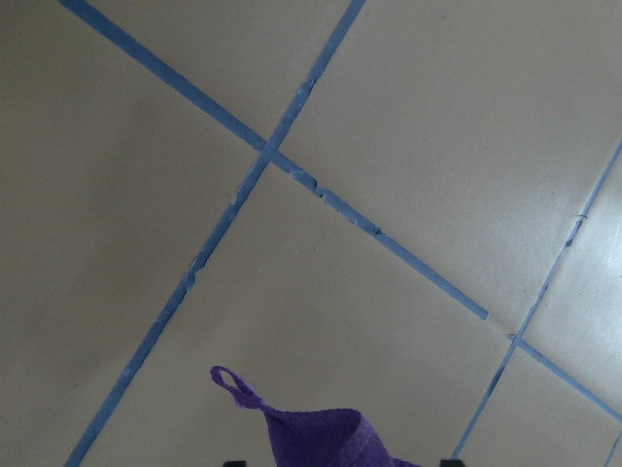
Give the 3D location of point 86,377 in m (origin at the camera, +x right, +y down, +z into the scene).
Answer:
(-0.151, 0.094, 0.302)

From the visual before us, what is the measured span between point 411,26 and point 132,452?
397mm

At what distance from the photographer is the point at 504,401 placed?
556 mm

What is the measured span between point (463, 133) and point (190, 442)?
35.8cm

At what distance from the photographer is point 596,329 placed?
0.636 metres

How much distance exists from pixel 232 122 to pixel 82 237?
0.409 feet

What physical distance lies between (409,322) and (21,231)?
1.095 feet

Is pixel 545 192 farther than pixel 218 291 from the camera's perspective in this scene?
Yes

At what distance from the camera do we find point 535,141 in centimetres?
48.5

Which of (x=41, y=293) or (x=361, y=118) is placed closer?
(x=41, y=293)

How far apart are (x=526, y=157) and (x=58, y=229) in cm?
44.3

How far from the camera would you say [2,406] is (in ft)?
0.919

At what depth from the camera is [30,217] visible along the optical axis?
0.877ft

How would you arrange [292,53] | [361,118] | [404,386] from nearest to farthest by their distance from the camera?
[292,53] < [361,118] < [404,386]

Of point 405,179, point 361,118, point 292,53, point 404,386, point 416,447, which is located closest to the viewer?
point 292,53

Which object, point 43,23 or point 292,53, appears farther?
point 292,53

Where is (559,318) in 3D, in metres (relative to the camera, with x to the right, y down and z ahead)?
(0.319, 0.106, 0.581)

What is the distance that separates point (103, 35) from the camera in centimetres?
26.7

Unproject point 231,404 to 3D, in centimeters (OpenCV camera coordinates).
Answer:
(-6.4, 13.4, 36.2)

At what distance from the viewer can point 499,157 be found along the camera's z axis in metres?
0.462

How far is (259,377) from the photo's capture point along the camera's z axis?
37.0cm

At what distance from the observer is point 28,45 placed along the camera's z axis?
0.250 metres

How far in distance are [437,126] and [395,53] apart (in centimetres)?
7.9
